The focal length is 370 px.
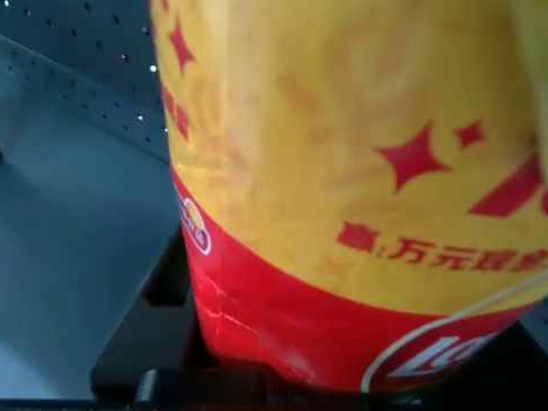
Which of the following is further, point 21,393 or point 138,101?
point 138,101

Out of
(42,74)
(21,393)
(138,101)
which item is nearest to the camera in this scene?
(21,393)

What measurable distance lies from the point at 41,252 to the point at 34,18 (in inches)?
7.69

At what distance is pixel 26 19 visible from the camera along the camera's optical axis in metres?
0.32

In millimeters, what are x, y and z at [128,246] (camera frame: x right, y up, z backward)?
(-114, -32, -293)

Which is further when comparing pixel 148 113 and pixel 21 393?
pixel 148 113

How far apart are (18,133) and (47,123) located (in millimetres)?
27

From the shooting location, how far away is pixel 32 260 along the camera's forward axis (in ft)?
0.92

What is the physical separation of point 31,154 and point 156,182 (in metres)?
0.13

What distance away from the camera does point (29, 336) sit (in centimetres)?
24.5

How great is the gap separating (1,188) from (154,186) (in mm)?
132

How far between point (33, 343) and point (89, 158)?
17.5cm

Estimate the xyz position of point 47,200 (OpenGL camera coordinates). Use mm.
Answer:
(-194, 4, -319)

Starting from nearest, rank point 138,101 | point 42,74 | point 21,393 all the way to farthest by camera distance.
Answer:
point 21,393 → point 138,101 → point 42,74

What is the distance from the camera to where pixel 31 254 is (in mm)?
285

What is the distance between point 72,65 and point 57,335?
0.23 meters

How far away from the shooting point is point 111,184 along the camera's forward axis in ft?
1.09

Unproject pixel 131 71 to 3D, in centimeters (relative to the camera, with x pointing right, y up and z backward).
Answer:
(-10.7, 10.1, -28.1)

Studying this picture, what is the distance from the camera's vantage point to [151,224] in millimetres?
307

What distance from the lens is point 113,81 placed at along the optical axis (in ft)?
1.00

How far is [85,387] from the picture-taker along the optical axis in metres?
0.23

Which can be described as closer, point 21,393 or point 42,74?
point 21,393

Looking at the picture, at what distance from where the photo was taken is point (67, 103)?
1.228 ft
